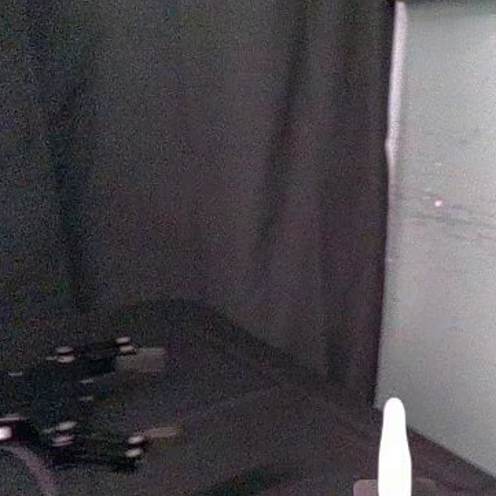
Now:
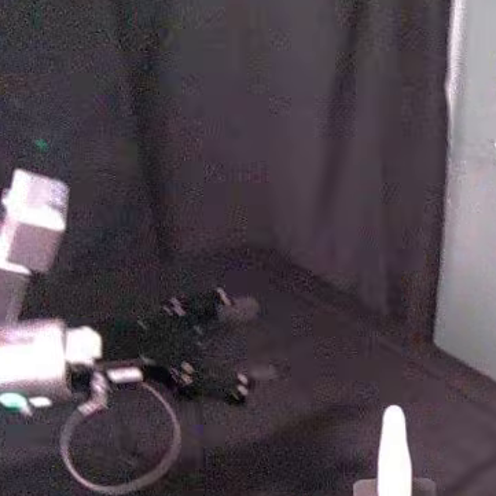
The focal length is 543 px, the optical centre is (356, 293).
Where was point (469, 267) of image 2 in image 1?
[411, 326]
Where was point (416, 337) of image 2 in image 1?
[355, 399]
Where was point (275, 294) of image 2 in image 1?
[199, 351]
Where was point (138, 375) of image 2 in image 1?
[1, 437]
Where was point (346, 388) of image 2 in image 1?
[269, 453]
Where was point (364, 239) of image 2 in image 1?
[302, 296]
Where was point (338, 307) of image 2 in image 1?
[268, 364]
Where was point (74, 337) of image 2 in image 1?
out of view
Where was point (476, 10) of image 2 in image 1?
[414, 70]
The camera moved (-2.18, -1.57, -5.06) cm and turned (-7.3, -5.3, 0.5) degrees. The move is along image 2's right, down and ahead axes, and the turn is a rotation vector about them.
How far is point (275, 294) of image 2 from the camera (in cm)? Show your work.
Same point in image 1: (199, 351)
Lens distortion: small
Without the rotation = (199, 351) rotated by (7.3, 5.3, -0.5) degrees = (253, 282)
Parallax in x = 253 - 275 = -22 px
Pixels from centre = 253 - 356 = -103 px
Depth = (focal length × move right - pixels from centre × move ahead) / parallax = (543 × (-2.18) - (-103) × (-5.06)) / (-22) = (-1183.74 - 521.18) / (-22) = -1704.92 / (-22) = 77.5 cm
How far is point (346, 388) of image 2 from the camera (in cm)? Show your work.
Same point in image 1: (269, 453)
Lens distortion: small
Without the rotation = (269, 453) rotated by (7.3, 5.3, -0.5) degrees = (323, 379)
Parallax in x = 323 - 346 = -23 px
Pixels from centre = 323 - 356 = -33 px
Depth = (focal length × move right - pixels from centre × move ahead) / parallax = (543 × (-2.18) - (-33) × (-5.06)) / (-23) = (-1183.74 - 166.98) / (-23) = -1350.72 / (-23) = 58.7 cm
